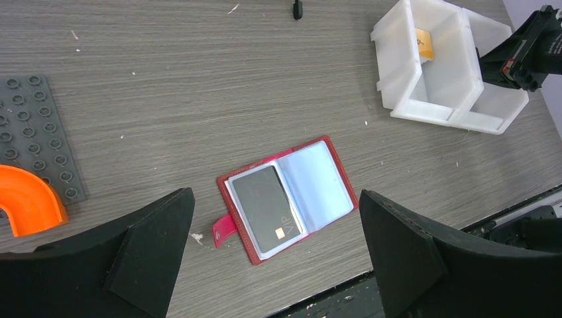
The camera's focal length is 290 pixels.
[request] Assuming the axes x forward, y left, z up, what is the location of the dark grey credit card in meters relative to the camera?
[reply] [0.322, 0.022, -0.037]
